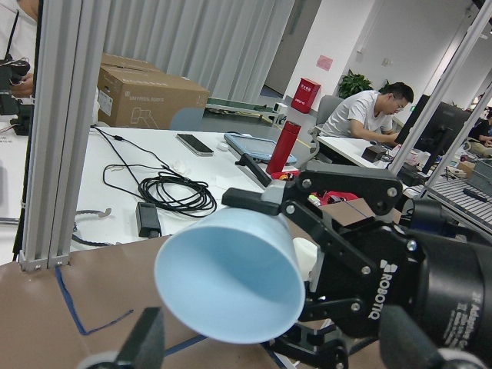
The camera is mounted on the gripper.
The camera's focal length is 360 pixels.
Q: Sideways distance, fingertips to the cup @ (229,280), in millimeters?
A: That's 25 millimeters to the left.
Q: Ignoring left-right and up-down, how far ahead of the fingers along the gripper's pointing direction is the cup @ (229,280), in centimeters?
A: Still 7.6 centimeters.
